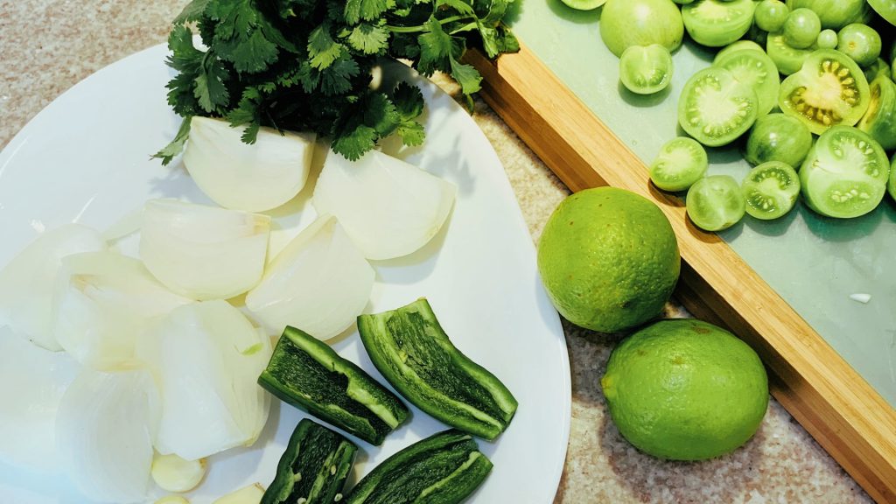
From the lens, the halved green chili pepper @ [435, 371] is about 0.431 m away.
In camera coordinates, the spot at pixel [627, 28] has a depth of 0.439 m.
Straight-line distance, the small green tomato half @ [778, 140] to the whole lime @ [684, 389]: 0.104 m.
As the crow flies, the white onion piece @ [207, 380] to the halved green chili pepper @ [435, 371] is 0.088 m.
A straight line from the spot at pixel [793, 345] to the halved green tomato @ [844, 173] would be 0.068 m long.
